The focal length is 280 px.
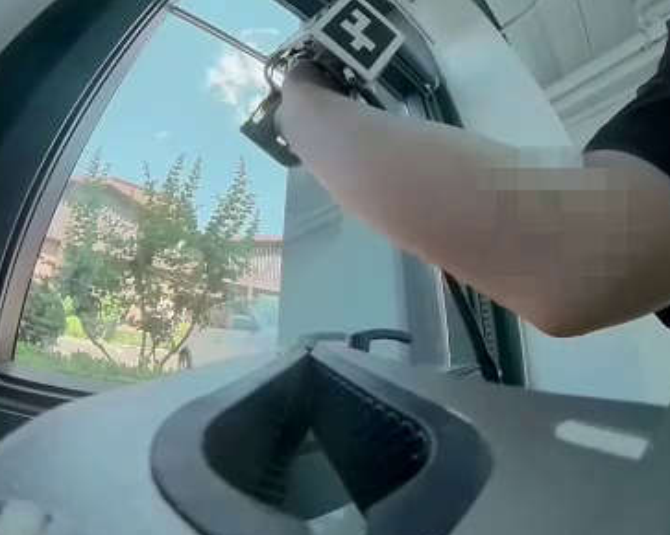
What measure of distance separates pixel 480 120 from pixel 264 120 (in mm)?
671

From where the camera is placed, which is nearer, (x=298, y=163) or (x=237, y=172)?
(x=298, y=163)

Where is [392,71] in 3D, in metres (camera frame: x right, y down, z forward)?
(0.171, -0.532, 0.642)

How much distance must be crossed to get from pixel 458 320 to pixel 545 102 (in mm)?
562

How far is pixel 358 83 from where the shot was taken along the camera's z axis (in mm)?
190

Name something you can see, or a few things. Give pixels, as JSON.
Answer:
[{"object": "blade", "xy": [216, 34]}]

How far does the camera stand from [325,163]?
190 millimetres

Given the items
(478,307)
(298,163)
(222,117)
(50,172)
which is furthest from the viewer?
(478,307)

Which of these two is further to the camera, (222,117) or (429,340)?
(429,340)

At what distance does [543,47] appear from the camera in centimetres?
128.9

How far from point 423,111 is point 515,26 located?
1320mm

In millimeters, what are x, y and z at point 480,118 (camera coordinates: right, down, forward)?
(411, -389, 653)

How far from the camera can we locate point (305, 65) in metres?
0.223

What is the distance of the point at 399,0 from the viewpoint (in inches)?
23.81

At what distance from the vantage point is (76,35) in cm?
10.2

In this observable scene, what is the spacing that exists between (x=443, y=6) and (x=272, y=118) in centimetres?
110.7

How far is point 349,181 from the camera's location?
0.178 meters

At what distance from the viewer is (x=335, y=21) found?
0.170 metres
